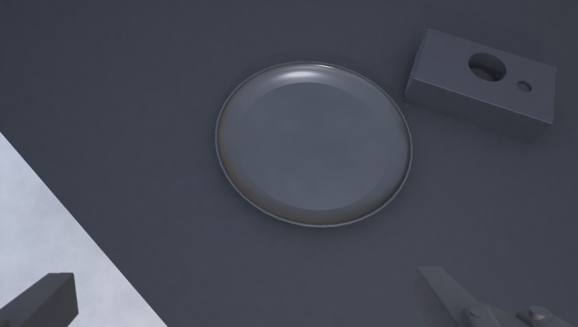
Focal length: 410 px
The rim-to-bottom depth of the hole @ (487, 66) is 2.1 centimeters.
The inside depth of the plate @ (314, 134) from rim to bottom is 1.0 centimeters.
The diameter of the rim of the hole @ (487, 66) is 3.6 centimeters.
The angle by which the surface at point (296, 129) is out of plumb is 90 deg.
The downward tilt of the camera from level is 60 deg.
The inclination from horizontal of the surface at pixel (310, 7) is 0 deg.
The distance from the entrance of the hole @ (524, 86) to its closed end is 0.4 centimeters.
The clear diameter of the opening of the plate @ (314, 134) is 16.6 centimeters.
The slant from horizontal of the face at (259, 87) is 21 deg.
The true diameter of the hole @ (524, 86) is 1.4 centimeters.
